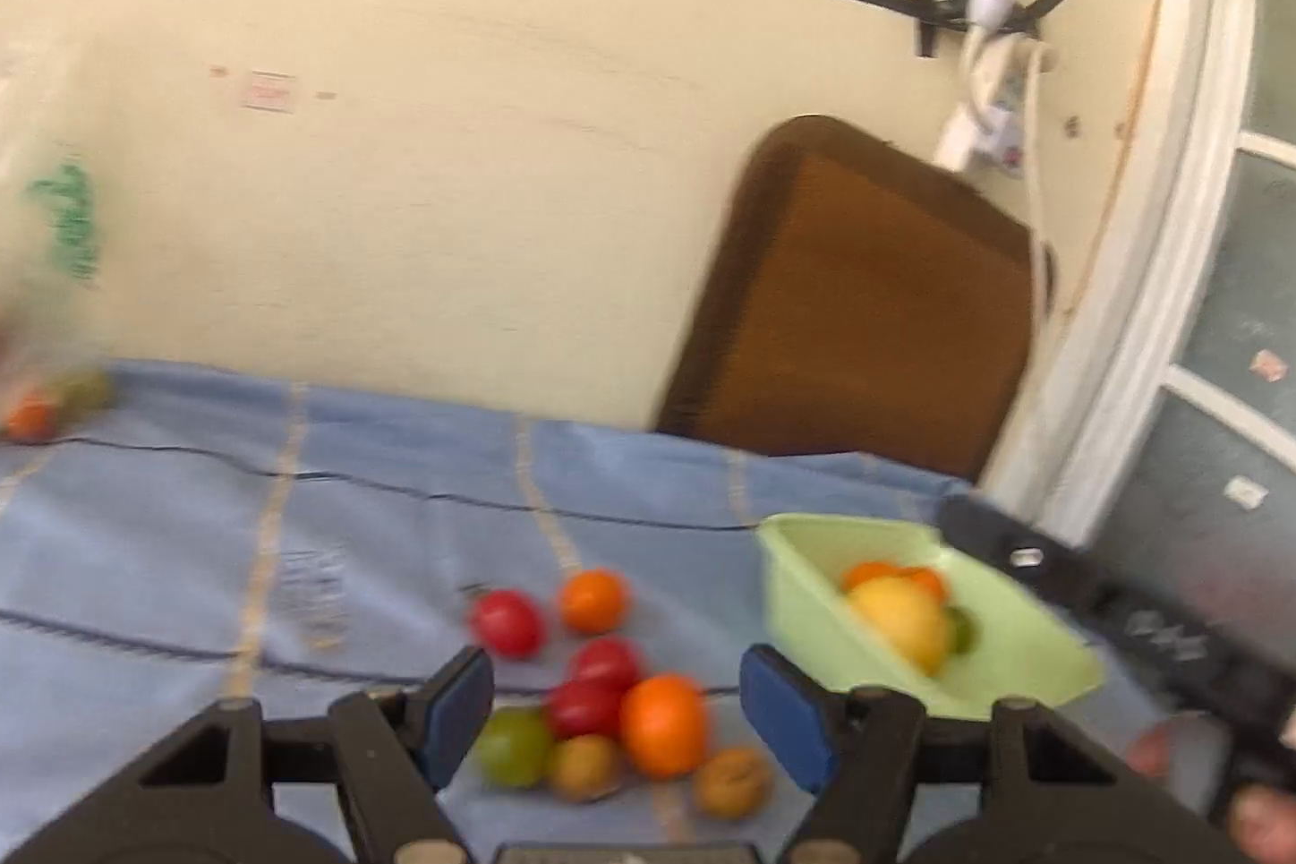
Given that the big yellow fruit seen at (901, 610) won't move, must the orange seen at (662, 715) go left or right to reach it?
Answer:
right
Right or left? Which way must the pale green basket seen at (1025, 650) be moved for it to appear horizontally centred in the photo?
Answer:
left
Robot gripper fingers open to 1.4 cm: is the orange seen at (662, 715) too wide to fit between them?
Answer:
yep
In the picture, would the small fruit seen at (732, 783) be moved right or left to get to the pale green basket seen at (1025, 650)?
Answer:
right
